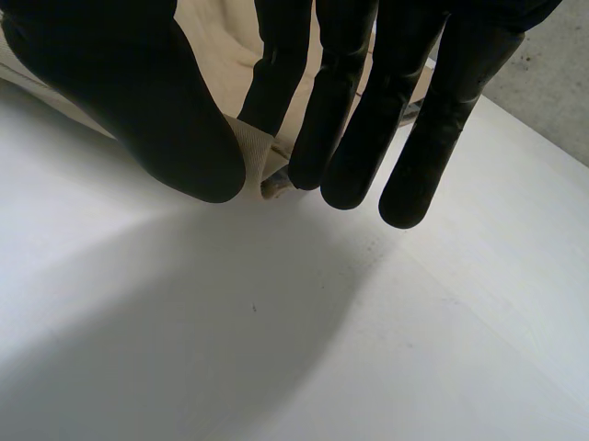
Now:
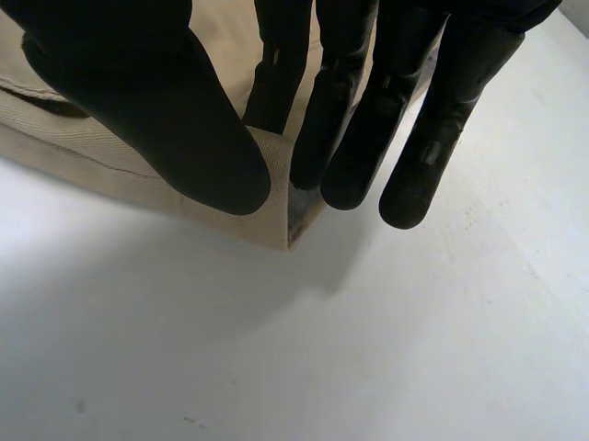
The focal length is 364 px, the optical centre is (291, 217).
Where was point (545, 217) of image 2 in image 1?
[451, 236]
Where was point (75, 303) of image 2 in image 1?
out of view
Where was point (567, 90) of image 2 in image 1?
hidden
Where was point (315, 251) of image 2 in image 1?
[178, 334]
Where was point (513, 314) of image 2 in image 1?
[440, 352]
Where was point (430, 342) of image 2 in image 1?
[345, 417]
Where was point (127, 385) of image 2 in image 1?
out of view
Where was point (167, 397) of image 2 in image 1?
out of view
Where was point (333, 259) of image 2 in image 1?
[205, 339]
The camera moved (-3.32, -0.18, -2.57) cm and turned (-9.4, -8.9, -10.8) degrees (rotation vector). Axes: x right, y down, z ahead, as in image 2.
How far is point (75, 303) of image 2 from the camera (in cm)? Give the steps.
In image 1: out of view, so can't triangulate
Depth by eye ~ 11.1 cm
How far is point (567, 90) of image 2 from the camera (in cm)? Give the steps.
In image 1: hidden, so can't triangulate
Depth by eye ~ 39.4 cm
